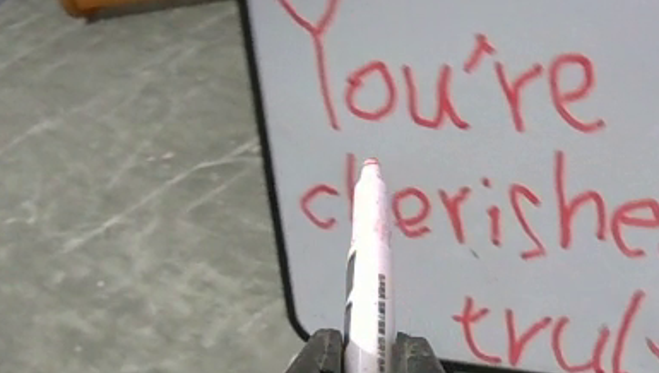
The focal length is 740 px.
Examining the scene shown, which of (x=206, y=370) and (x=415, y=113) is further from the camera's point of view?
(x=206, y=370)

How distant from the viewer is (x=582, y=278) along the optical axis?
0.295 metres

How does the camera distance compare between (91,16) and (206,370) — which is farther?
(91,16)

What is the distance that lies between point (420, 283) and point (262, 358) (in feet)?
0.390

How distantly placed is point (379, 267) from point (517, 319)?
18.3 cm

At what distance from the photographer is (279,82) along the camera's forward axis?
332 millimetres

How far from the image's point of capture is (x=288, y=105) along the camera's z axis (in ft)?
1.093

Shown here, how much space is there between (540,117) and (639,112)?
3.7 cm

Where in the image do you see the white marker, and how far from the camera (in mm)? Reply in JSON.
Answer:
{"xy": [365, 252], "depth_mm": 156}

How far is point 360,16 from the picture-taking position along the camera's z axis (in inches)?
11.99

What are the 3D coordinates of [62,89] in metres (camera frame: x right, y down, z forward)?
(-0.210, -0.075, 0.622)

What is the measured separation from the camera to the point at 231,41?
585mm

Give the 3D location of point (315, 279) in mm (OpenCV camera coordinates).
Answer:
(-6, 45, 358)

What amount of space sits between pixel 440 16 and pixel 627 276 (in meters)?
0.127

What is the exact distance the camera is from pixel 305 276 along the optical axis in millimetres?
360

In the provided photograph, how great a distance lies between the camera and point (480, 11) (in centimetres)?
28.1

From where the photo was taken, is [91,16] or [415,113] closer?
[415,113]

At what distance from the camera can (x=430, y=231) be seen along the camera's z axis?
32.2 cm
